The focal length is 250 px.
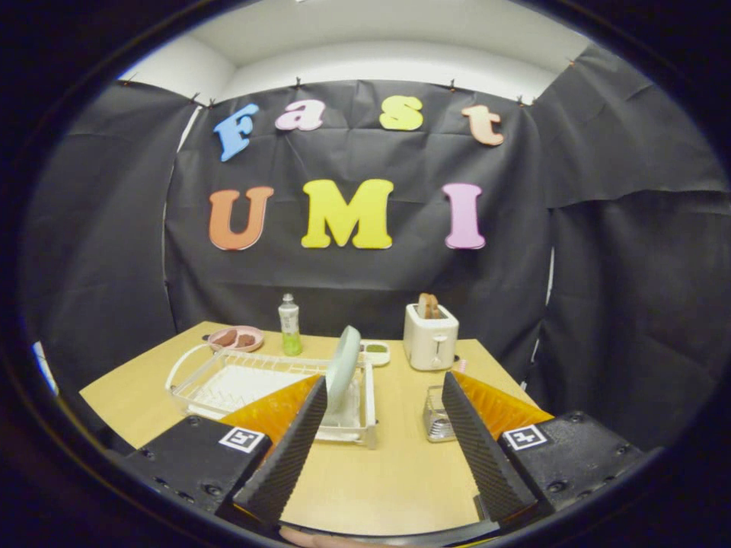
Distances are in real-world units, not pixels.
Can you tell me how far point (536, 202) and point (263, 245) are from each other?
1.200 metres

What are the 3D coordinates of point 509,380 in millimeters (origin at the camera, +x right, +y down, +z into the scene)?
(380, 330, 512)

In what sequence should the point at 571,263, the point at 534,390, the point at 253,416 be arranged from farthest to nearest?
the point at 534,390 → the point at 571,263 → the point at 253,416

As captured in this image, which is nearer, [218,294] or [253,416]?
[253,416]

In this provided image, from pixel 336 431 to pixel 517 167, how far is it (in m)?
1.253

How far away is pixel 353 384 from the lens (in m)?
0.536

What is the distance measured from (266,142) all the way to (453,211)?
2.919 ft

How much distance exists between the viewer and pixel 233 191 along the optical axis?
89.7cm

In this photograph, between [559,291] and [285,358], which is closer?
[285,358]

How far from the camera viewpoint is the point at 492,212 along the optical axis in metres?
0.888

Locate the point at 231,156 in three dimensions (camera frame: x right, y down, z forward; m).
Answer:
(-0.635, -0.621, 0.876)

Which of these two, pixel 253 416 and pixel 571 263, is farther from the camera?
pixel 571 263

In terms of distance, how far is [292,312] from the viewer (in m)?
0.704

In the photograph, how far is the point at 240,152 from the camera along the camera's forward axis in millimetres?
878

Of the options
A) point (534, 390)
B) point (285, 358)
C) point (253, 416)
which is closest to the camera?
point (253, 416)

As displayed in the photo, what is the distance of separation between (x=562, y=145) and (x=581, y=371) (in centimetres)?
109.0

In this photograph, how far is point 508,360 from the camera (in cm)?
94.2

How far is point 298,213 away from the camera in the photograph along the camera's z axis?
0.912 metres

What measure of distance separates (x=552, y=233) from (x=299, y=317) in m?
1.181

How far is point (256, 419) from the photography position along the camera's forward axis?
3.22 inches

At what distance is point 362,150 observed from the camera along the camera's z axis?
88.6 centimetres

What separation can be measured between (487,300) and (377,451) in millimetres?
808

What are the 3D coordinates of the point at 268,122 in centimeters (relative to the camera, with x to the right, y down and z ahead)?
(-47.7, -81.3, 86.6)
